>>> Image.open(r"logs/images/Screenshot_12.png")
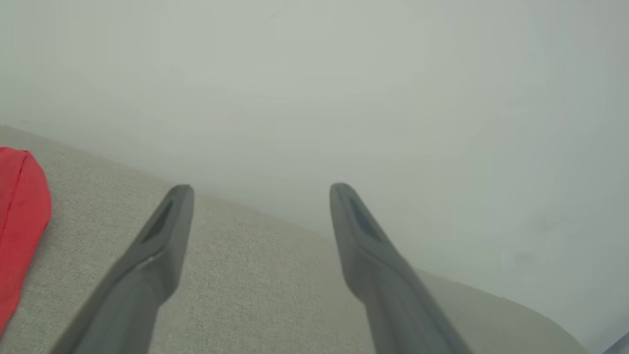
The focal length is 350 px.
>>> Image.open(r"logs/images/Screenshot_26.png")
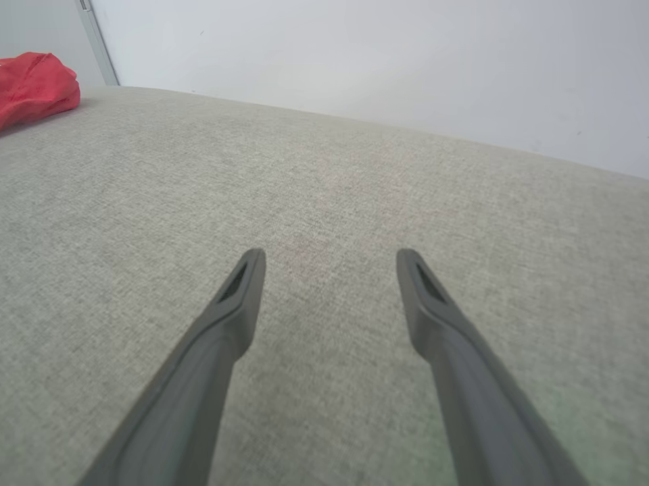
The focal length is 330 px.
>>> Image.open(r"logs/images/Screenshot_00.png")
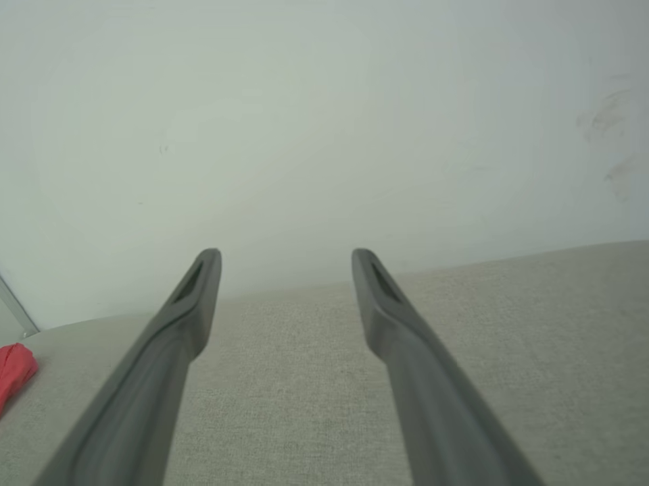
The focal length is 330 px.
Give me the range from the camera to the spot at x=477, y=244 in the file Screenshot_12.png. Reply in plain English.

The camera is 82 cm from the spot at x=477, y=244 in the file Screenshot_12.png.

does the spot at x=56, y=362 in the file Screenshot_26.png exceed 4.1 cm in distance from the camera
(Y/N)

Y

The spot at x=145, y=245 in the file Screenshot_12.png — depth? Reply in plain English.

The spot at x=145, y=245 in the file Screenshot_12.png sits about 8 cm away.

